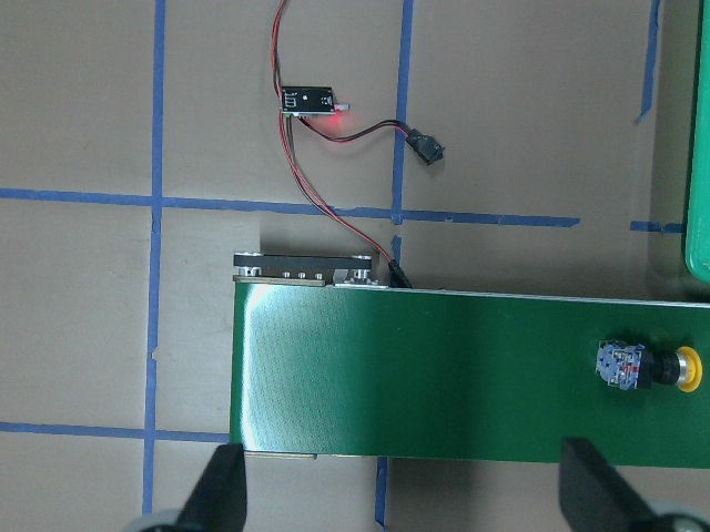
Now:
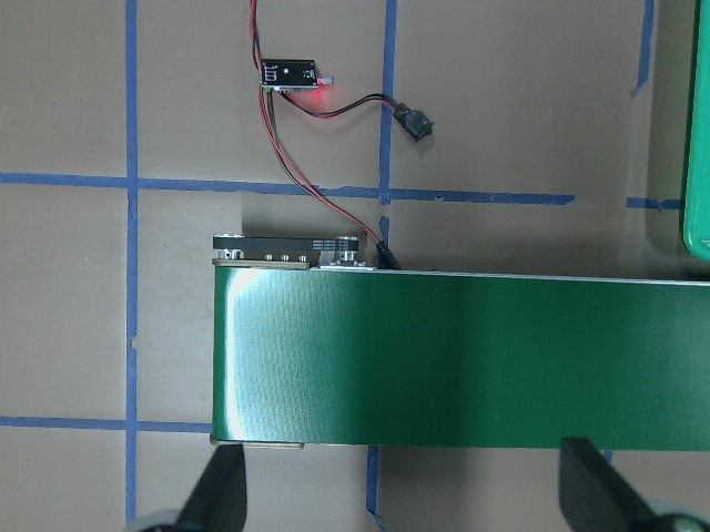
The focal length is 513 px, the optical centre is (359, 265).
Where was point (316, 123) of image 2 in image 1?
[333, 147]
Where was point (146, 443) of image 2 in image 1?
[164, 452]
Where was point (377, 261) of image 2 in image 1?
[389, 279]
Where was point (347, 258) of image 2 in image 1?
[361, 276]
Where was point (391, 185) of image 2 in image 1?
[403, 206]
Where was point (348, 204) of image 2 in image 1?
[362, 224]
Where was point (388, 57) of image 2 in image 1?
[402, 85]
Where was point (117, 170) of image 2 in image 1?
[142, 189]
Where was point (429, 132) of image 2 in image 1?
[440, 157]
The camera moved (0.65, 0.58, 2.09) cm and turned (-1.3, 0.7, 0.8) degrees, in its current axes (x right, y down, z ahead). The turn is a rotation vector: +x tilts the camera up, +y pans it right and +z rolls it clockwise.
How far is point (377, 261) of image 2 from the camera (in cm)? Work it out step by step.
Match in image 1: (389, 279)
Lens distortion: small
Without the rotation = (389, 279) rotated by (1.3, -0.7, -0.8) degrees = (383, 267)
Disparity in x = 383 - 377 = 6 px, too small to triangulate
Depth ≈ 50.4 cm
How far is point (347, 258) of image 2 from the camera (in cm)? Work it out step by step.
Match in image 1: (361, 276)
Lens distortion: small
Without the rotation = (361, 276) rotated by (1.3, -0.7, -0.8) degrees = (355, 264)
Disparity in x = 355 - 347 = 8 px, too small to triangulate
Depth ≈ 46.0 cm
